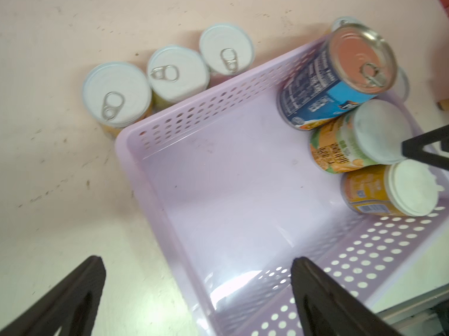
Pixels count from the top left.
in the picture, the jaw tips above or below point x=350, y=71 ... Below
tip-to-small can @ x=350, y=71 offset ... Right by 17 centimeters, then up by 7 centimeters, then forward by 17 centimeters
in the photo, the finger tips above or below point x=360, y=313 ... Above
